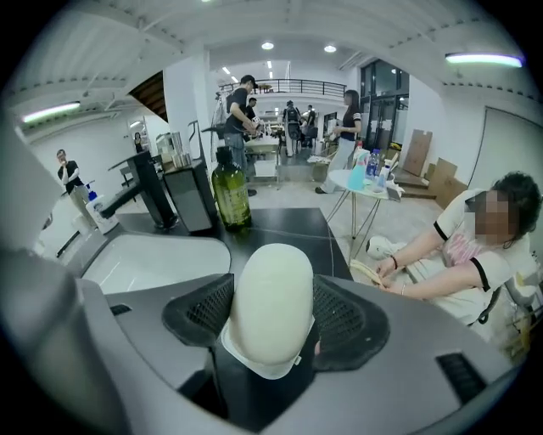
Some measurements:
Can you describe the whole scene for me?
A gripper with two dark, textured fingers is around a smooth, cream-colored rounded object by a black tabletop that also holds a green bottle. To the right, a person with dark curly hair sits near a small white round table with bottles on it. Behind them is a bright white room where several people are standing, with cardboard leaning against a wall.
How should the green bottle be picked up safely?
Grip it gently but firmly around its body and keep it upright so it doesn't tip or spill.
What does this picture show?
It shows a fisheye view of a gripper around a pale rounded object in a bright indoor workspace with several people around.
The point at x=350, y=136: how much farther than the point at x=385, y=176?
88.4cm.
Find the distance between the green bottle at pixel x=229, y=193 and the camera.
21.1cm.
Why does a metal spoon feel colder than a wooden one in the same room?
Metal conducts heat away from your hand faster than wood does, so it feels colder.
